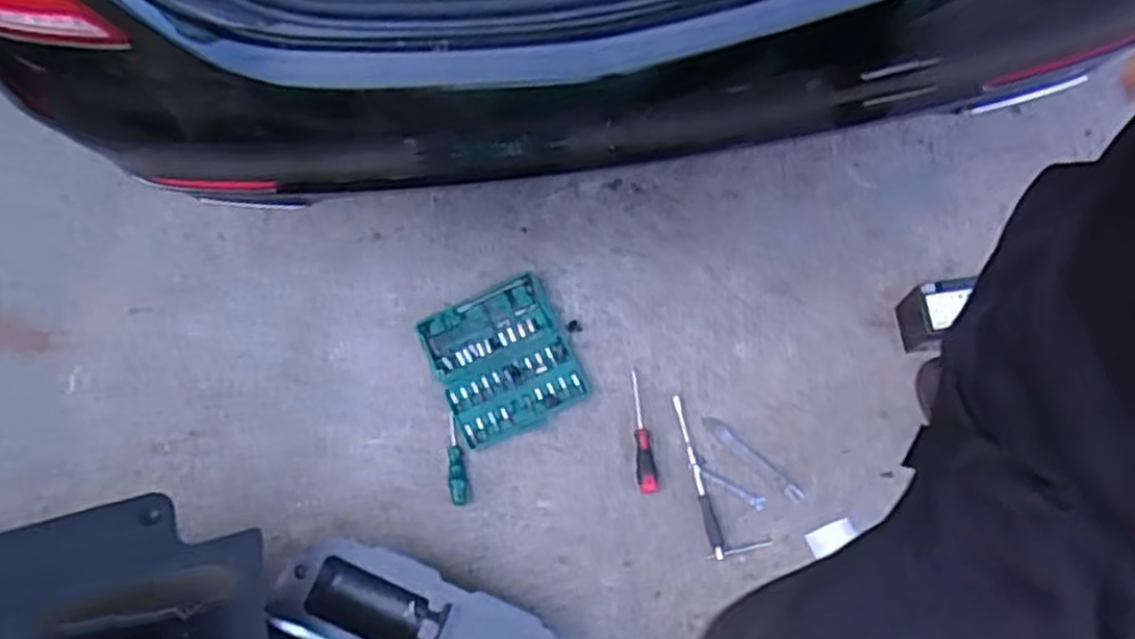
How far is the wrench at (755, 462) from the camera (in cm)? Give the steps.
Edges: (704, 417), (805, 499)
True size parallel to the image plane ≈ 21.7 cm
Apparent size = √((805 − 704)² + (499 − 417)²) = 130 px
Focal length ≈ 810 px
Depth = focal length × true size ÷ apparent size = 810 × 21.7 ÷ 130 = 135.2 cm
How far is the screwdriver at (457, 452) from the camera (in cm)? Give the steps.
Edges: (449, 411), (465, 505)
True size parallel to the image plane ≈ 16.3 cm
Apparent size = √((465 − 449)² + (505 − 411)²) = 95 px
Depth = focal length × true size ÷ apparent size = 810 × 16.3 ÷ 95 = 139.0 cm
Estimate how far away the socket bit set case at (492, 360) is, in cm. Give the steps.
Edges: (474, 296), (534, 427)
True size parallel to the image plane ≈ 25.1 cm
Apparent size = √((534 − 474)² + (427 − 296)²) = 144 px
Depth = focal length × true size ÷ apparent size = 810 × 25.1 ÷ 144 = 141.2 cm
